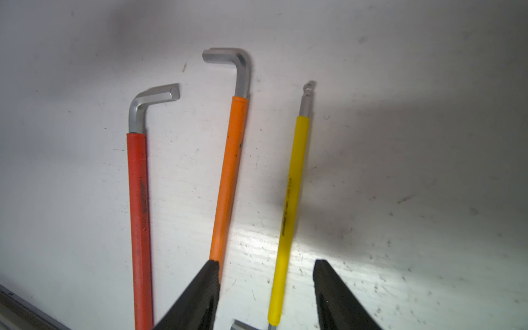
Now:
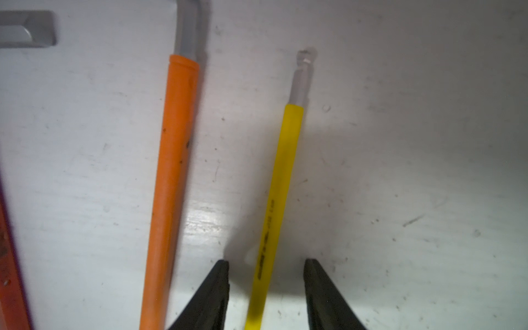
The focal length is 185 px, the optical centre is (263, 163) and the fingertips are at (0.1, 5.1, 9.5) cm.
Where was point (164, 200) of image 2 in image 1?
[226, 178]
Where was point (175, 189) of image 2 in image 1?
[232, 172]
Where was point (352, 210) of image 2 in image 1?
[353, 189]
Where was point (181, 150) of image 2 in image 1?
[237, 149]
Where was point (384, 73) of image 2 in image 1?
[367, 89]
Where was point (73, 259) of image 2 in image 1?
[175, 219]
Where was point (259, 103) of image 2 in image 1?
[282, 118]
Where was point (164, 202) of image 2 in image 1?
[227, 179]
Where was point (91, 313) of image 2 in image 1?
[181, 256]
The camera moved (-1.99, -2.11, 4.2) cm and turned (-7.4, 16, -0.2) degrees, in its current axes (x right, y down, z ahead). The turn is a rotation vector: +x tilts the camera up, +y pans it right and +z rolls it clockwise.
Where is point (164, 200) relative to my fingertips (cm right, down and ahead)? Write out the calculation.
Match in image 1: (226, 178)
Lens distortion: small
Corrected for the turn = (226, 178) rotated by (7.4, -16, 0.2) degrees = (168, 154)
Shift in y = 154 - 200 = -46 px
Pixels from centre = 154 - 163 = -9 px
Depth = (focal length * move down - pixels from centre * move ahead) / shift = (185 * (-2.11) - (-9) * 4.2) / (-46) = (-390.35 - (-37.8)) / (-46) = -352.55 / (-46) = 7.7 cm
Right of the camera = (x - centre x) * depth / focal length = (164 - 263) * 7.7 / 185 = -4.1 cm
Down from the camera = (y - centre y) * depth / focal length = (200 - 163) * 7.7 / 185 = 1.5 cm
Offset = (right, down, depth) - fingertips = (-4.1, 1.5, 7.7) - (0.1, 5.1, 9.5) = (-4.2, -3.6, -1.8) cm
Would closing now pinch that exact spot? no
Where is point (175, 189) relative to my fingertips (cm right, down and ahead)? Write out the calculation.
Match in image 1: (232, 172)
Lens distortion: small
Corrected for the turn = (232, 172) rotated by (7.4, -16, 0.2) degrees = (175, 147)
Shift in y = 147 - 189 = -42 px
Pixels from centre = 147 - 163 = -16 px
Depth = (focal length * move down - pixels from centre * move ahead) / shift = (185 * (-2.11) - (-16) * 4.2) / (-42) = (-390.35 - (-67.2)) / (-42) = -323.15 / (-42) = 7.7 cm
Right of the camera = (x - centre x) * depth / focal length = (175 - 263) * 7.7 / 185 = -3.7 cm
Down from the camera = (y - centre y) * depth / focal length = (189 - 163) * 7.7 / 185 = 1.1 cm
Offset = (right, down, depth) - fingertips = (-3.7, 1.1, 7.7) - (0.1, 5.1, 9.5) = (-3.8, -4.0, -1.8) cm
Would closing now pinch that exact spot? no
